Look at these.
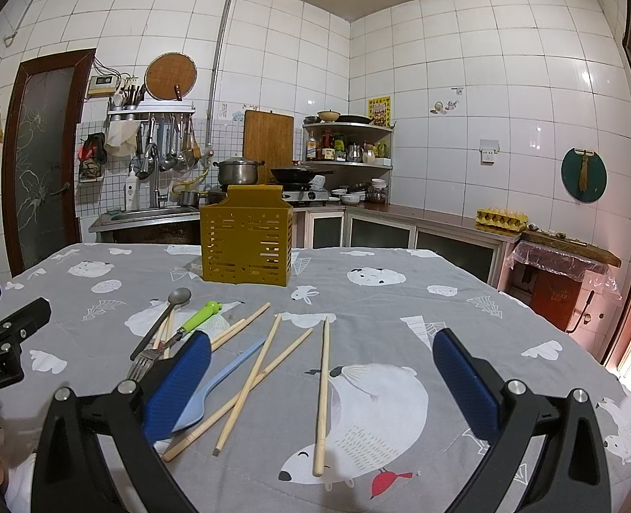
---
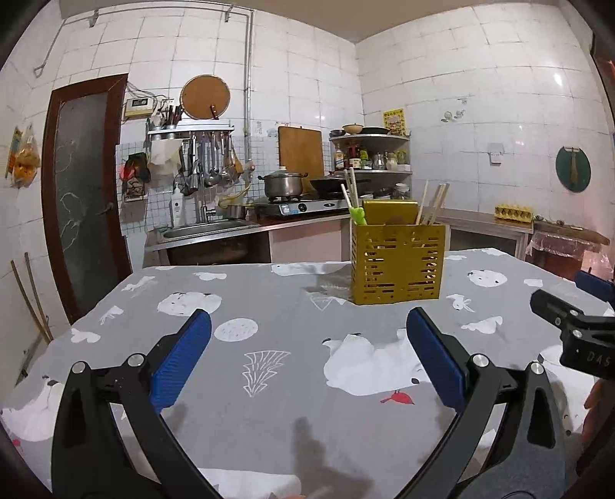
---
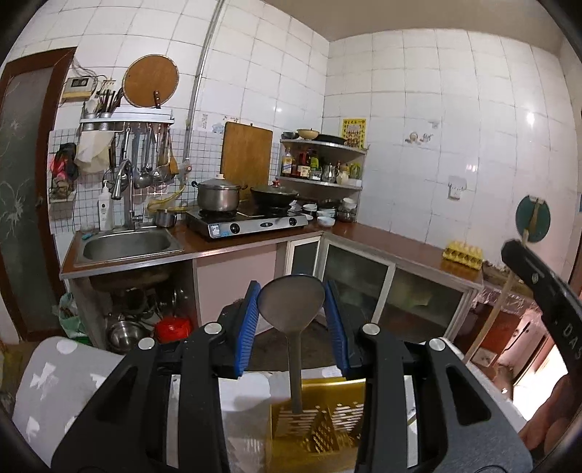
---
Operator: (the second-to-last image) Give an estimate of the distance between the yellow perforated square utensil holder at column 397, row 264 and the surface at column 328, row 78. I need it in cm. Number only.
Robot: 227.5
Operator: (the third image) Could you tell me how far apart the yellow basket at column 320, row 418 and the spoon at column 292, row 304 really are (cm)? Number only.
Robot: 24.9
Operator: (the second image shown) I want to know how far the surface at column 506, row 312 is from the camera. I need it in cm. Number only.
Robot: 27.3
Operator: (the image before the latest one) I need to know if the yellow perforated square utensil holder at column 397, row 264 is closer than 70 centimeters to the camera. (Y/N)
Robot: Y
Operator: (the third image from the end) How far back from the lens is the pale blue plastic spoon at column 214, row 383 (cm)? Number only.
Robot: 21.2
